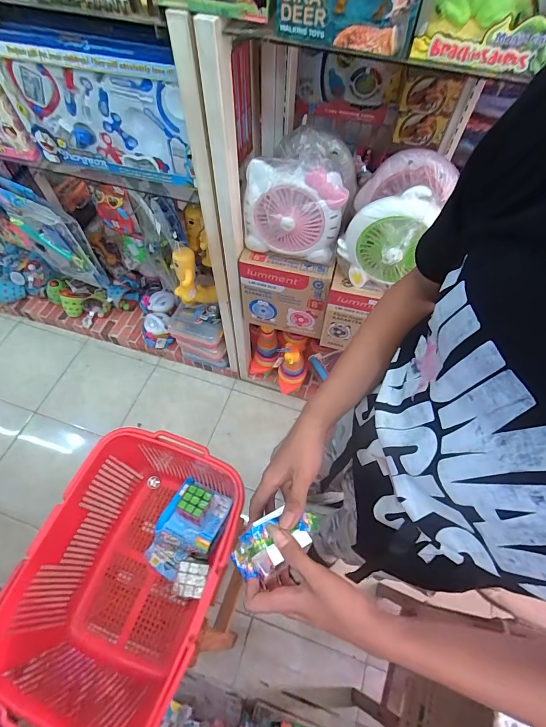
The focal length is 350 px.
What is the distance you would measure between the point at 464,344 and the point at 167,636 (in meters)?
0.735

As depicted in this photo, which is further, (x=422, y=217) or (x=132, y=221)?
(x=132, y=221)

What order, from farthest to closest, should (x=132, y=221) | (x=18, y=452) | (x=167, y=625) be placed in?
1. (x=18, y=452)
2. (x=132, y=221)
3. (x=167, y=625)

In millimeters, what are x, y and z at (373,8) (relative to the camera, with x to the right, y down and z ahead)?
(180, -636, 633)

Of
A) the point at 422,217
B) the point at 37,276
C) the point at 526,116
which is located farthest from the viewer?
the point at 37,276

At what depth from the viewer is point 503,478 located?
270 millimetres

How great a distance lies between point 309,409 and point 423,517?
0.573 feet

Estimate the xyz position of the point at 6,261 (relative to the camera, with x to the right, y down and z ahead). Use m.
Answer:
(-1.283, -0.493, 1.708)

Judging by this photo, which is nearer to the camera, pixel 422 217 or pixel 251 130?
pixel 422 217

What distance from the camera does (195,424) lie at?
5.089 feet

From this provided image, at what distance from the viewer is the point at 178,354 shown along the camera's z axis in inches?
65.20

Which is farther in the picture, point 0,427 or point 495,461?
point 0,427

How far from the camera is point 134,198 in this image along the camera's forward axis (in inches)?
41.62

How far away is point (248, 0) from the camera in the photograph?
0.554 m

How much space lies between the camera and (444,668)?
0.337 metres

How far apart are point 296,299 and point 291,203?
28.8cm

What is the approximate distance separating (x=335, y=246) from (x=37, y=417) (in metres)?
1.433

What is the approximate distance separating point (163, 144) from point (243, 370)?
3.089 feet

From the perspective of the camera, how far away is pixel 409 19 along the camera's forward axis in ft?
1.705

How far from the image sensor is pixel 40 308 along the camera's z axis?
1.714 m

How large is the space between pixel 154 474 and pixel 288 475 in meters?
0.471

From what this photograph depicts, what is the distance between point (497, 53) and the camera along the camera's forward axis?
1.714 ft

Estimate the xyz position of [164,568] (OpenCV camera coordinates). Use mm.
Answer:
(-217, 411, 711)
